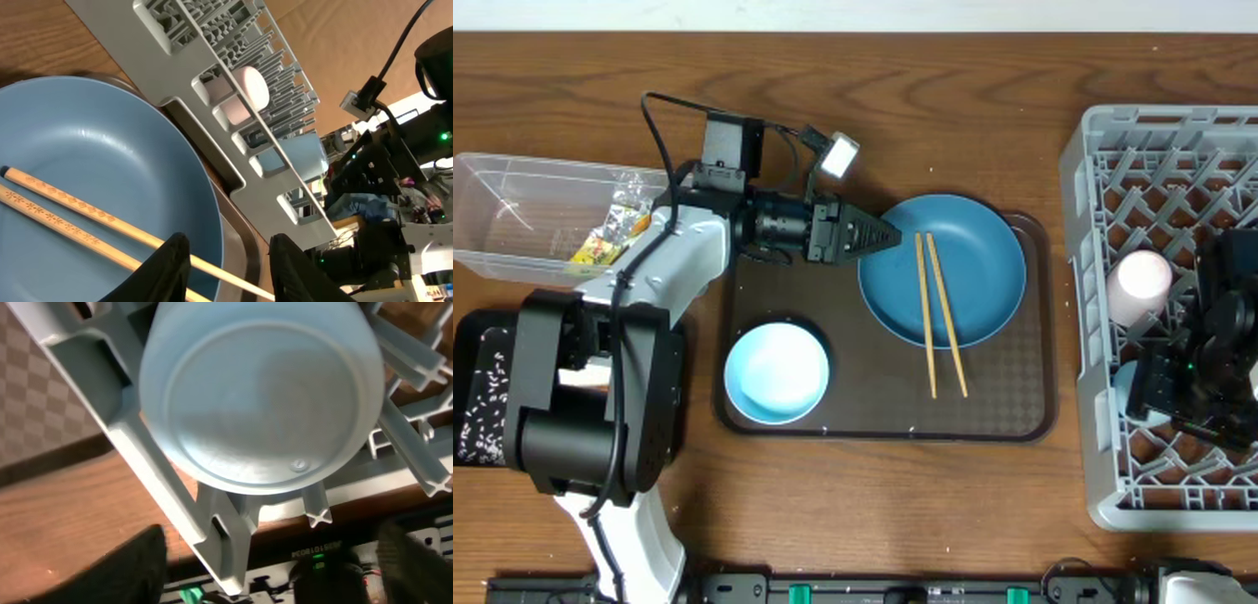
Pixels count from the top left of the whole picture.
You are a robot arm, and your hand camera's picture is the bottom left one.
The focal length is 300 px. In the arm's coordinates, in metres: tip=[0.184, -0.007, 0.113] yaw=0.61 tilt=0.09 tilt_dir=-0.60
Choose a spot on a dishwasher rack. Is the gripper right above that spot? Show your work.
Dishwasher rack: pixel (92, 375)
Where the gripper would land: (260, 397)
Offset right in the picture: about -0.058 m
Offset up in the picture: about 0.046 m
Picture right, in the arm's axes = (cos(yaw), sin(yaw)) = (cos(0.61), sin(0.61)) = (0.820, 0.573)
Picture up, in the arm's axes = (-sin(yaw), cos(yaw)) = (-0.573, 0.820)
Move = offset right * picture right + offset up * picture up = -0.058 * (0.820, 0.573) + 0.046 * (-0.573, 0.820) = (-0.074, 0.004) m
Goal = tip + move = (0.184, -0.007) + (-0.074, 0.004) = (0.110, -0.003) m
Distance to move = sqrt((-0.074)^2 + 0.004^2) = 0.074 m
Lined up (within 0.02 m)? 0.074 >= 0.02, so no
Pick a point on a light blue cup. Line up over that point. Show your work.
Light blue cup: pixel (263, 375)
Where the gripper would land: (260, 397)
Offset right in the picture: about 0.000 m
Offset up in the picture: about 0.056 m
Picture right, in the arm's axes = (cos(yaw), sin(yaw)) = (cos(0.61), sin(0.61)) = (0.820, 0.573)
Picture up, in the arm's axes = (-sin(yaw), cos(yaw)) = (-0.573, 0.820)
Move = offset right * picture right + offset up * picture up = 0.000 * (0.820, 0.573) + 0.056 * (-0.573, 0.820) = (-0.032, 0.046) m
Goal = tip + move = (0.184, -0.007) + (-0.032, 0.046) = (0.152, 0.039) m
Distance to move = sqrt((-0.032)^2 + 0.046^2) = 0.056 m
Lined up before moving (within 0.02 m)? 0.056 >= 0.02, so no
